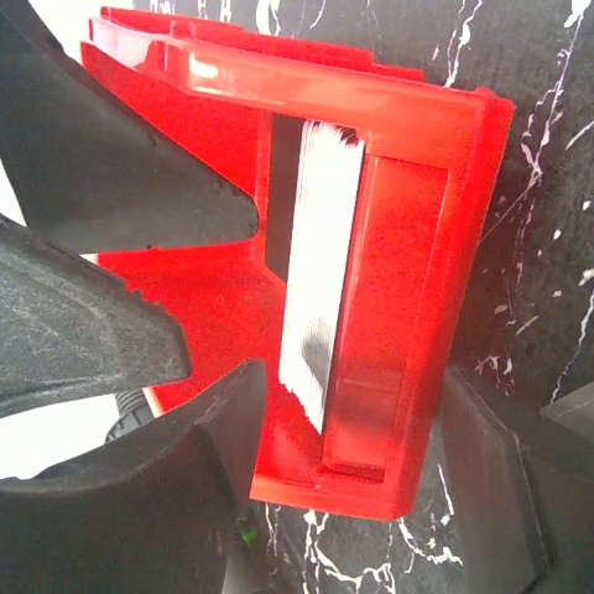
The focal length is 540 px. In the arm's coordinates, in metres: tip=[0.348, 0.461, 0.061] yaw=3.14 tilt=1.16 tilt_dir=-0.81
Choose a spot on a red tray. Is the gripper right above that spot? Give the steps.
Red tray: at (204, 74)
Where the gripper would land: (350, 371)
Gap right in the picture ≈ 0.010 m (measured in the arm's xy plane; from this camera angle, the point appears left of the landing spot)
Gap up in the picture ≈ 0.071 m
Picture right, in the arm's axes = (cos(yaw), sin(yaw)) = (cos(3.14), sin(3.14)) = (-1.000, 0.002)
Picture up, in the arm's axes = (-sin(yaw), cos(yaw)) = (-0.002, -1.000)
Move = gap right * picture right + gap up * picture up = 0.010 * (-1.000, 0.002) + 0.071 * (-0.002, -1.000) = (-0.010, -0.071) m
Goal = tip + move = (0.348, 0.461) + (-0.010, -0.071) = (0.338, 0.390) m
Distance to move = sqrt((-0.010)^2 + (-0.071)^2) = 0.072 m
Lined up (within 0.02 m)? 0.072 >= 0.02, so no
